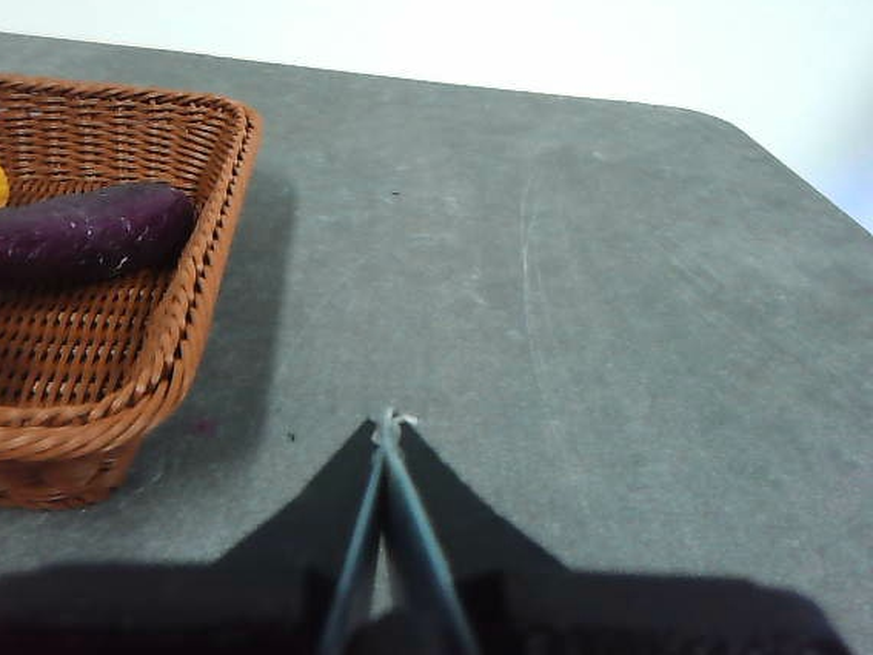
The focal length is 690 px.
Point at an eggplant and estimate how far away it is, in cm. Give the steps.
Location: (105, 233)
Edges: (34, 202), (48, 284)
Span in pixels = √((48 − 34)² + (284 − 202)²) = 83 px
True span ≈ 3.6 cm
Distance from the camera = focal length × true span ÷ span in pixels = 690 × 3.6 ÷ 83 = 29.9 cm
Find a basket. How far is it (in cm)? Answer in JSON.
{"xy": [88, 364], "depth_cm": 29.4}
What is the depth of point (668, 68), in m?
0.735
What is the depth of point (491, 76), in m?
0.736
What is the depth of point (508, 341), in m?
0.366
